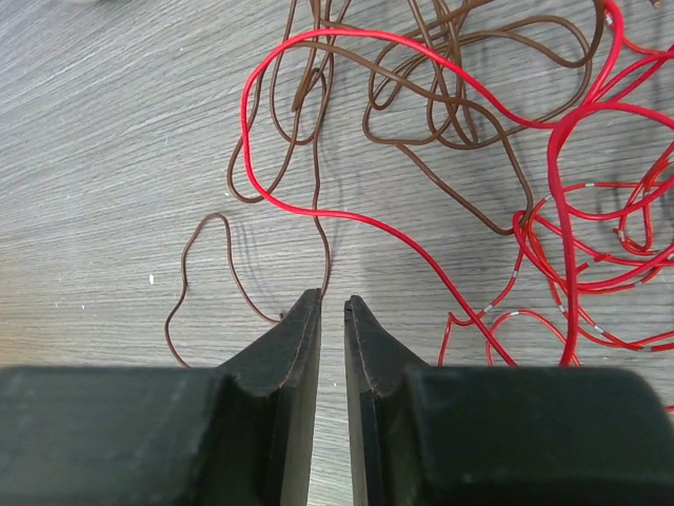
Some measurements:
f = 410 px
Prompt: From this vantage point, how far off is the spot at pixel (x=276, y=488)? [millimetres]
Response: Around 70 mm.

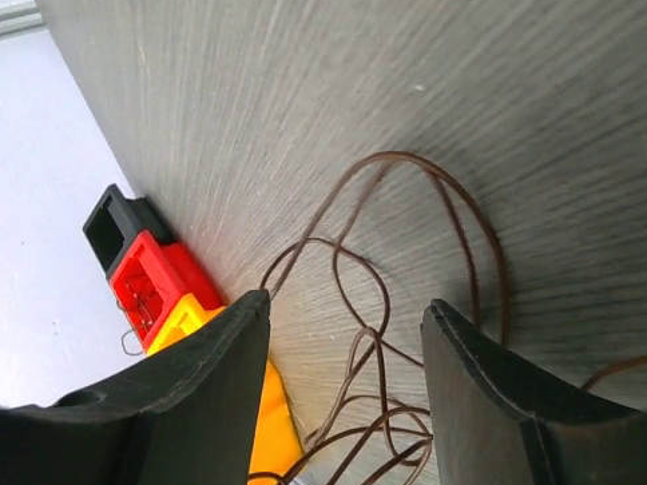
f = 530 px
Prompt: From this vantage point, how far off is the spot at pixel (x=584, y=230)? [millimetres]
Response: Around 95 mm.

